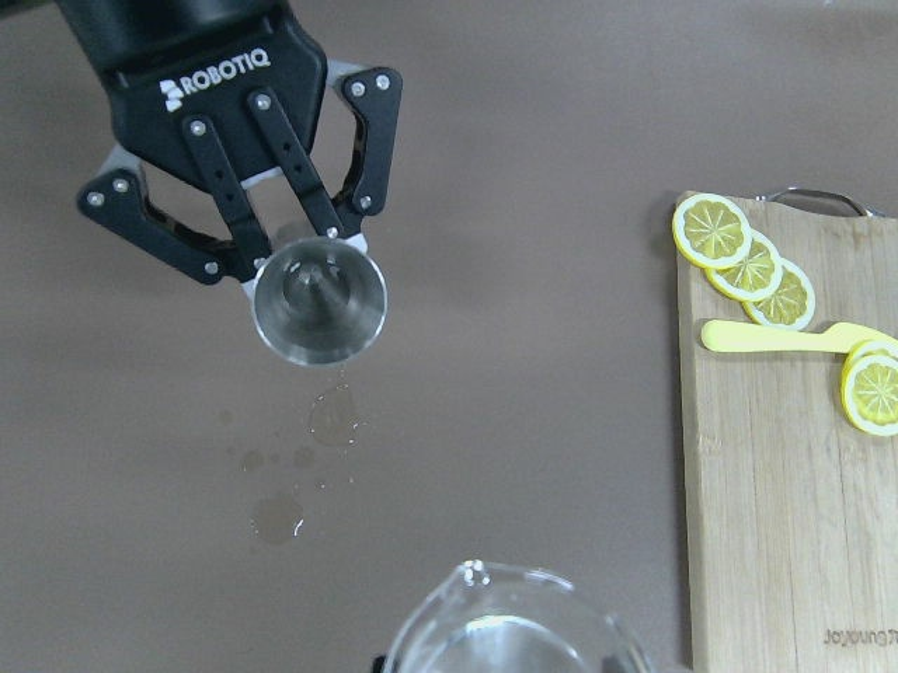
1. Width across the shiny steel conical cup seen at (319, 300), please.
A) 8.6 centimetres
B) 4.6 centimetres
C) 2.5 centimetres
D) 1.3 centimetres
B)
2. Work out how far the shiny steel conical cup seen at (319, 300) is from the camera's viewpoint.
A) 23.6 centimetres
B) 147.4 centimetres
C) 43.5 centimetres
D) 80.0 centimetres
A)
